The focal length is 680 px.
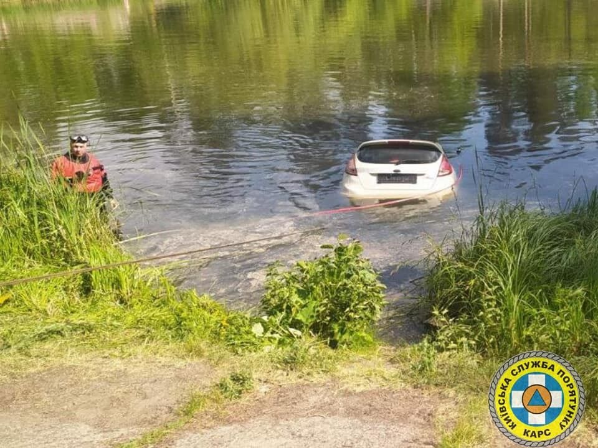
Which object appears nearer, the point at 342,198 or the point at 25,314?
the point at 25,314

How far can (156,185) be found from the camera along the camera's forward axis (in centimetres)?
1630

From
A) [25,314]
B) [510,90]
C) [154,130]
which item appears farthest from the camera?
[510,90]

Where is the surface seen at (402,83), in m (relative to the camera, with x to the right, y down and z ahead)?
(4.30, -5.89, 28.59)

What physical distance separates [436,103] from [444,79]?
4.93 meters

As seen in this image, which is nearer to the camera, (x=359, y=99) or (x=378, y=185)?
(x=378, y=185)

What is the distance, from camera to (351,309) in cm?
721

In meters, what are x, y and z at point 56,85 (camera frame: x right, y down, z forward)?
(-10.95, -6.27, 30.98)

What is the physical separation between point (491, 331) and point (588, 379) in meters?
1.28

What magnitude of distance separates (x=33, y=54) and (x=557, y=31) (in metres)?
31.6

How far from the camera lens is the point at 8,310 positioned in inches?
305

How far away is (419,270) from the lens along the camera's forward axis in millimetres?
10016

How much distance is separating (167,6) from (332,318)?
244ft

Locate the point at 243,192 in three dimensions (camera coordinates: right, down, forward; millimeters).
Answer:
(-1262, -712, 15508)

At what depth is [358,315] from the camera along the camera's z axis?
23.6ft

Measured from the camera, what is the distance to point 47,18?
6347 cm

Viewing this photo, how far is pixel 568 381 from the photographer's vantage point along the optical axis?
5246mm

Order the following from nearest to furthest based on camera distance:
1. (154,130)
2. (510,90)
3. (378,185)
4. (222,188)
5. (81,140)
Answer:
(81,140)
(378,185)
(222,188)
(154,130)
(510,90)

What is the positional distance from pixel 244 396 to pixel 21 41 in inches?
1916

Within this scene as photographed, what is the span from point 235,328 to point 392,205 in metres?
6.73

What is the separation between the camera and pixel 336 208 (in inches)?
551

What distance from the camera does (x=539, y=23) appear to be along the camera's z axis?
4569 cm

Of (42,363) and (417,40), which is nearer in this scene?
(42,363)
